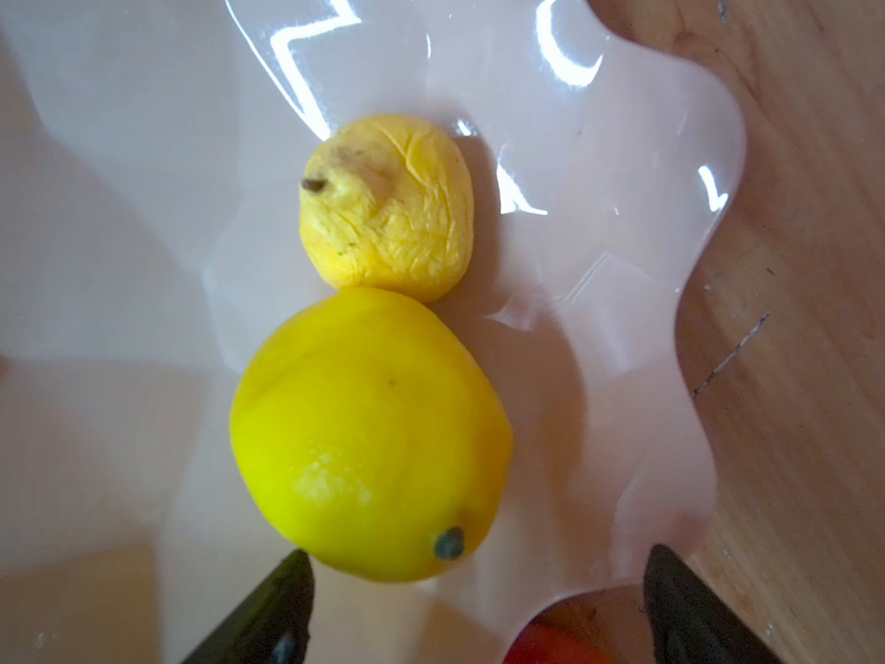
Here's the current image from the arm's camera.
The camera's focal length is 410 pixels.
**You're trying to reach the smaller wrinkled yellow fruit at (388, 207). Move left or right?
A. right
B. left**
B. left

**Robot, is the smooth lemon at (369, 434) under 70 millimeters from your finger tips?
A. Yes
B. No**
A. Yes

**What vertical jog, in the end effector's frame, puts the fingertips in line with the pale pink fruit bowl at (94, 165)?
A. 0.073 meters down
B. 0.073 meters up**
B. 0.073 meters up

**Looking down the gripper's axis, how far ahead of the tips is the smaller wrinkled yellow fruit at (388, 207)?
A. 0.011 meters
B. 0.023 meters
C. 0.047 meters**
C. 0.047 meters

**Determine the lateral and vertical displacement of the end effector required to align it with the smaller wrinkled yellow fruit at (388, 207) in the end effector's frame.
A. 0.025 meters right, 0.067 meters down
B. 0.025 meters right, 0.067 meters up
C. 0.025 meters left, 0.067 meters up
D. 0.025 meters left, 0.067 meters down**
C. 0.025 meters left, 0.067 meters up

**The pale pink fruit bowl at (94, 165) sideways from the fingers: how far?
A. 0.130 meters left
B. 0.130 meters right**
A. 0.130 meters left

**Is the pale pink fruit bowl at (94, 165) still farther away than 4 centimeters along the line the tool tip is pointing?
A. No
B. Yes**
B. Yes

